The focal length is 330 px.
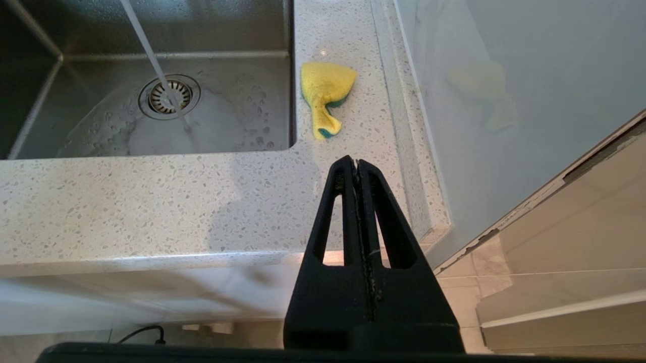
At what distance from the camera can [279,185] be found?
317 millimetres

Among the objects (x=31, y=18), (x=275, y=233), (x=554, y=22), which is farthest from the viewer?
(x=31, y=18)

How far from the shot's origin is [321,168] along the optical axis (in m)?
0.325

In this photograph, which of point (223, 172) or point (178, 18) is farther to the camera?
point (178, 18)

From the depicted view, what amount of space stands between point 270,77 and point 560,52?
0.562 meters

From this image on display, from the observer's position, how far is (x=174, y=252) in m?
0.288

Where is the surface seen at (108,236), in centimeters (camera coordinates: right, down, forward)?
(-19.7, 4.9, 29.5)

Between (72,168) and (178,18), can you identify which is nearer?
(72,168)

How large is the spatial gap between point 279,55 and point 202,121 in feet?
0.682

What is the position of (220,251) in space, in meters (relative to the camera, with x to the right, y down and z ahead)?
(-0.092, 0.061, 0.288)

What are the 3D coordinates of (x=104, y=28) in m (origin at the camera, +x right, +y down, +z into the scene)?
(-0.401, -0.280, 0.587)

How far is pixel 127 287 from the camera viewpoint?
0.368 meters

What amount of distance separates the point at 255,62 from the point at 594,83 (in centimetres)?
62.3

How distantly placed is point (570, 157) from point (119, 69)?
755 millimetres

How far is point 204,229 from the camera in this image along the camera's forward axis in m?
0.297

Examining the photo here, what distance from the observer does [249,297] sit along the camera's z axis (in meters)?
0.441

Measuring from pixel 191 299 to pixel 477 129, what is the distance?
40.4 centimetres

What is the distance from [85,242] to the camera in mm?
293

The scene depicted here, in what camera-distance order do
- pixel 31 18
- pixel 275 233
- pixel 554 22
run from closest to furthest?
pixel 554 22 < pixel 275 233 < pixel 31 18

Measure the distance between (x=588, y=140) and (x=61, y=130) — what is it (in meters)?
0.752

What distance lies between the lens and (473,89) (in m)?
0.231

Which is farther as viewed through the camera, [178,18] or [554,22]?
[178,18]

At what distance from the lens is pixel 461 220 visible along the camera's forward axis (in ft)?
0.844
